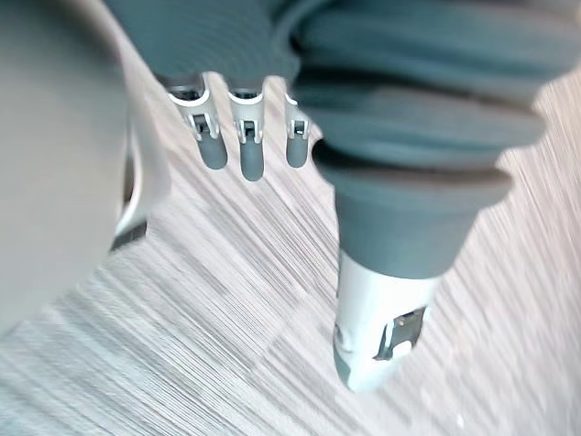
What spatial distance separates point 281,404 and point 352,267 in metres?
0.731

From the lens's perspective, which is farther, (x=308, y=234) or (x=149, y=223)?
(x=308, y=234)

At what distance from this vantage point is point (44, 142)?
0.365 ft

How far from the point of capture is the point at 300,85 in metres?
0.062

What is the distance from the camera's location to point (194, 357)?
57.3 cm

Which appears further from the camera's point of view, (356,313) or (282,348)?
(282,348)

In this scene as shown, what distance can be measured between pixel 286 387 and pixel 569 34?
776mm

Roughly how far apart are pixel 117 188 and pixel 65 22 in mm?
75

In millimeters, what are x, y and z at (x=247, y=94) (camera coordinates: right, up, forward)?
(-21, 61, 139)

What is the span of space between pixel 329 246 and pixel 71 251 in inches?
27.06

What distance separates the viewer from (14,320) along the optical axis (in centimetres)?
13.9

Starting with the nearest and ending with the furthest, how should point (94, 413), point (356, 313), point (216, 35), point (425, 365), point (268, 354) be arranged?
point (216, 35), point (356, 313), point (94, 413), point (268, 354), point (425, 365)

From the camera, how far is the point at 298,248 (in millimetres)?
734

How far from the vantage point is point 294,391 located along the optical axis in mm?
684

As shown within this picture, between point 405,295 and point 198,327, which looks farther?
point 198,327

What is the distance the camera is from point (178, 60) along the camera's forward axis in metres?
0.074

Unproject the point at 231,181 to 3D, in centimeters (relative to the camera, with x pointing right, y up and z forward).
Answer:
(-14.1, 8.6, 65.9)

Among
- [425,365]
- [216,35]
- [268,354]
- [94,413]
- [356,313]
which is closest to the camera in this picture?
[216,35]

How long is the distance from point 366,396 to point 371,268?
91.7 cm

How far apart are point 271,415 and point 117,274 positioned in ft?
1.554

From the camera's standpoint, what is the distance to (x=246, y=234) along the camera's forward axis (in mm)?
663

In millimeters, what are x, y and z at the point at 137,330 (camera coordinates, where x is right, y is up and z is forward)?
(-292, -214, 528)

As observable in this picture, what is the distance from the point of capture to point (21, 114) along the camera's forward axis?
10.2 cm
